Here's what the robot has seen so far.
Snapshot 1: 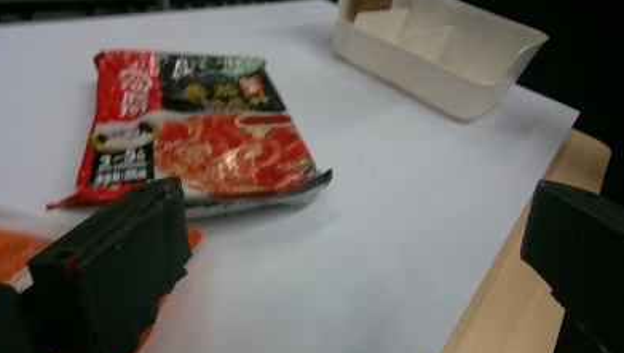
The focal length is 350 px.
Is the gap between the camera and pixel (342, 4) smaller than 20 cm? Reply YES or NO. NO.
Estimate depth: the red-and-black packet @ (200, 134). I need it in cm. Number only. 23.2
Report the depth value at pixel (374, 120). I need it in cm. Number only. 36.2
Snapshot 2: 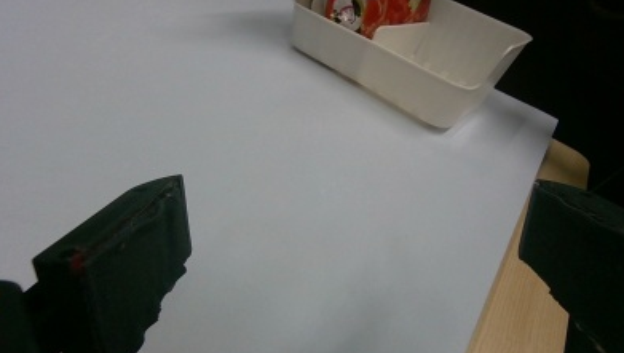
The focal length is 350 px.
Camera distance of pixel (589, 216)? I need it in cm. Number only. 6.8
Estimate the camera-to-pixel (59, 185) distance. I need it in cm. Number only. 19.0
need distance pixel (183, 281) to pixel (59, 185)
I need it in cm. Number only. 9.0
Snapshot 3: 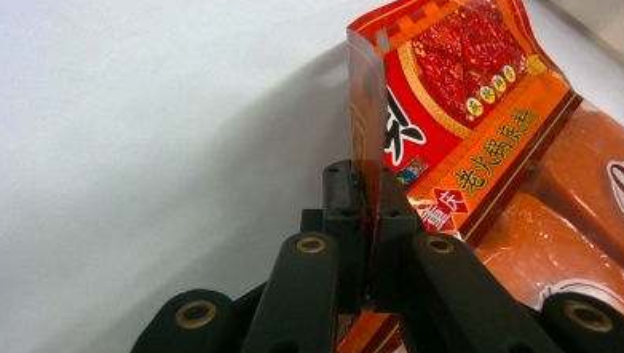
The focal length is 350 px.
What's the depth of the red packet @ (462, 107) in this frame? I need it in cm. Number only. 13.9
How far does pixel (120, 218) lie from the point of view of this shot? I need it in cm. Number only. 10.6
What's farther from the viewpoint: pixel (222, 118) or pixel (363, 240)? pixel (222, 118)
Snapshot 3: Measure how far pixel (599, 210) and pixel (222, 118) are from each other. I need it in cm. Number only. 14.0
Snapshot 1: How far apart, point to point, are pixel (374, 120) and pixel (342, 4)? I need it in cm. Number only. 18.8
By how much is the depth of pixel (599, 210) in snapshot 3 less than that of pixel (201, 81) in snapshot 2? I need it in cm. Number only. 18.9
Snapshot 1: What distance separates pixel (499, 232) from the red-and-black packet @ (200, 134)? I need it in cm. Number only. 23.3
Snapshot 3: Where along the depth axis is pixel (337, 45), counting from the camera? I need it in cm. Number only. 16.0
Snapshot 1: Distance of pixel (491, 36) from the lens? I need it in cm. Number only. 44.1
